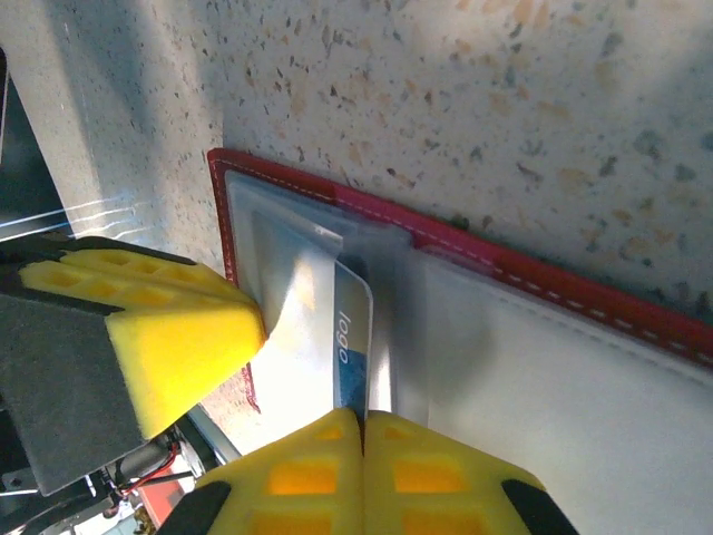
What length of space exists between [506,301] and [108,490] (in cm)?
40.9

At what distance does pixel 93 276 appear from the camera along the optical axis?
4.71 inches

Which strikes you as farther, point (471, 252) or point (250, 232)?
point (250, 232)

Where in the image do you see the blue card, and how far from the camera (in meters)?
(354, 336), 0.092 meters

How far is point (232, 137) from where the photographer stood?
0.12m

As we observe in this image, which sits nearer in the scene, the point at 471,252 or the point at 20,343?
the point at 471,252

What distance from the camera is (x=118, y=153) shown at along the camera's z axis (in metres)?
0.23

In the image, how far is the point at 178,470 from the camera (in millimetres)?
441

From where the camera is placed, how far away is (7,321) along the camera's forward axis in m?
0.10

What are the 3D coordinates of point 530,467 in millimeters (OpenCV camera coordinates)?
(31, 35, 78)

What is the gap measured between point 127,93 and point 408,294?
166mm

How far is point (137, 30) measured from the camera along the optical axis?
0.15 m

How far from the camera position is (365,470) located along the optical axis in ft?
0.21

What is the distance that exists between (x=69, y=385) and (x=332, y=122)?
0.09 meters

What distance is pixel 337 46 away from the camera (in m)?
0.08

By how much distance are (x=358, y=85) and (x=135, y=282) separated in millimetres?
84

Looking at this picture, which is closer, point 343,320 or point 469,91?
point 469,91

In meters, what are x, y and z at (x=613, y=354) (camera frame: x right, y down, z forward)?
(0.035, 0.011, 0.059)
